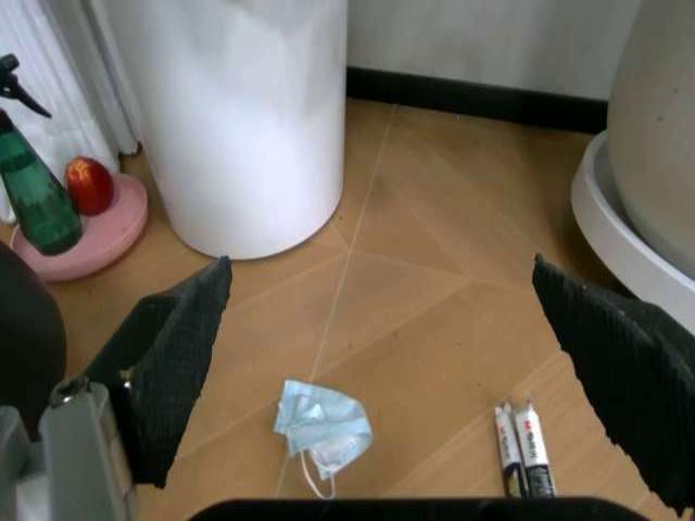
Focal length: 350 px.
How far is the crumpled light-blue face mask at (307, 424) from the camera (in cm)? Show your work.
Real size ≈ 10.8 cm
Edge pixels: (278, 403), (354, 460)
Apparent size = √((354 - 278)² + (460 - 403)²) = 95 px
Distance = focal length × real size / apparent size = 350 × 10.8 / 95 = 39.8 cm
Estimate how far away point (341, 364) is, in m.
0.48
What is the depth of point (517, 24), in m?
0.76
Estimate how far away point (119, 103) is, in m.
0.73
